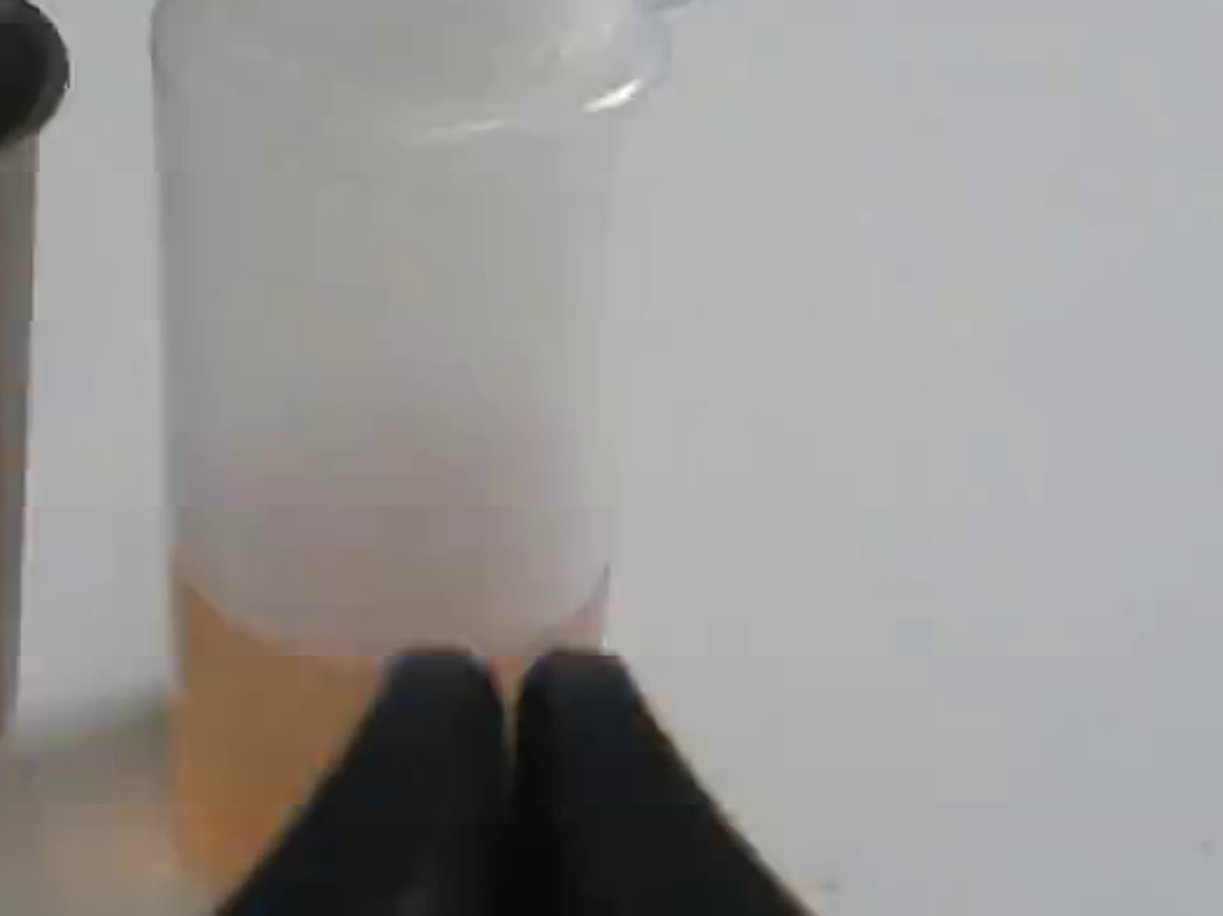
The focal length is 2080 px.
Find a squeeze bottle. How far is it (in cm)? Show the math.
Location: (396, 273)
Edge pixels: (161, 234), (609, 222)
Size in the image = sqrt((609 - 161)**2 + (234 - 222)**2) = 448 px
Actual size ~ 5.9 cm
Distance = focal length * actual size / size in the image = 2080 * 5.9 / 448 = 27.4 cm
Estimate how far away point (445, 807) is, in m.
0.10
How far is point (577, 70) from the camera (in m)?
0.26
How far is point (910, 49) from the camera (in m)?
0.63
